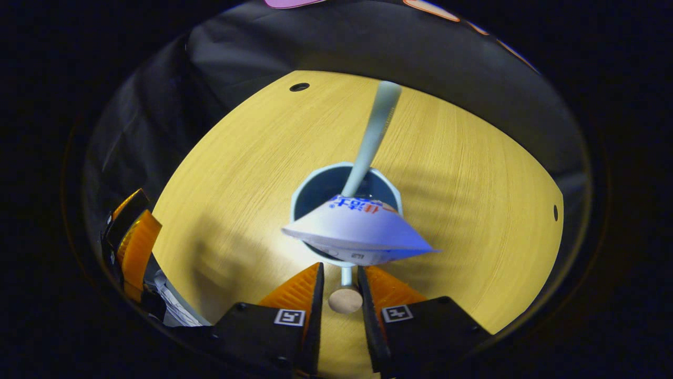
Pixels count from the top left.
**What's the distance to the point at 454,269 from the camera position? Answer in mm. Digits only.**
174

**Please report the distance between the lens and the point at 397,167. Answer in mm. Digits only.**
247

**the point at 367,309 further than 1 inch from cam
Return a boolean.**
True

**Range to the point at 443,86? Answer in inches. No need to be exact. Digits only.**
10

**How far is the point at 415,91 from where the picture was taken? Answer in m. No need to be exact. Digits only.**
0.34

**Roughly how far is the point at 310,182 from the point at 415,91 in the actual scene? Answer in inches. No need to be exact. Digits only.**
17

